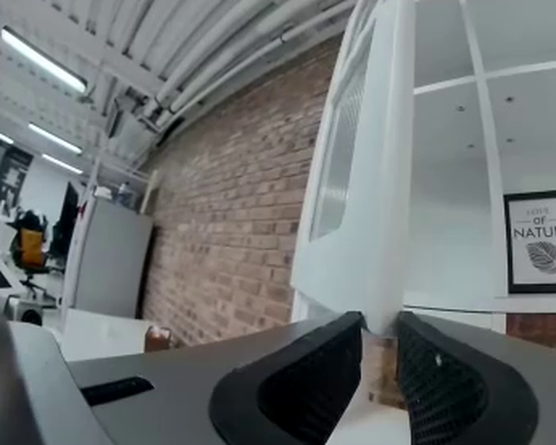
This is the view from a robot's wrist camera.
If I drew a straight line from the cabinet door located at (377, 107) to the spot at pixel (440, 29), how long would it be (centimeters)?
Approx. 55.0 cm.
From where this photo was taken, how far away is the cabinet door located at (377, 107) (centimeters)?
Approx. 13.1 cm.
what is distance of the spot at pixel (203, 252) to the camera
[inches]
Approx. 54.9 in.
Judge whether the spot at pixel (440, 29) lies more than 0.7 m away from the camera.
No.
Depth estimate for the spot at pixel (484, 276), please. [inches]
Approx. 13.3 in.
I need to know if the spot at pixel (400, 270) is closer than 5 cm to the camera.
No.
